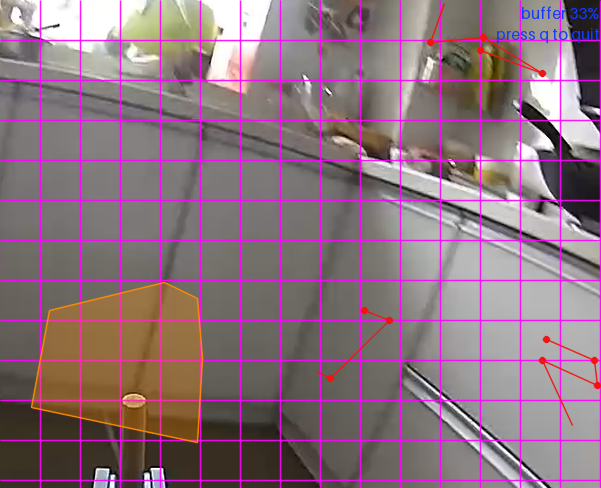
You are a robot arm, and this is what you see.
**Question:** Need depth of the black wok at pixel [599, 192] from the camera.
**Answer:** 100.1 cm

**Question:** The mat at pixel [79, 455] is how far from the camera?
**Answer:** 107.4 cm

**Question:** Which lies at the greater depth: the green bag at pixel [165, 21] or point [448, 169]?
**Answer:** Point [448, 169]

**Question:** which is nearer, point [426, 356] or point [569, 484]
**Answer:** Point [569, 484]

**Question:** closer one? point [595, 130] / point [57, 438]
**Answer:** Point [57, 438]

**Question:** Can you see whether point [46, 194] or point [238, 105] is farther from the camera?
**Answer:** Point [238, 105]

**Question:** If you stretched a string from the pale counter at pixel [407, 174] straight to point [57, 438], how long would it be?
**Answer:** 95.9 cm

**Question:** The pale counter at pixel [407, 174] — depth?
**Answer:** 119.6 cm

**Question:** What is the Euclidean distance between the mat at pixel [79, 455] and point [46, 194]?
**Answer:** 56.6 cm

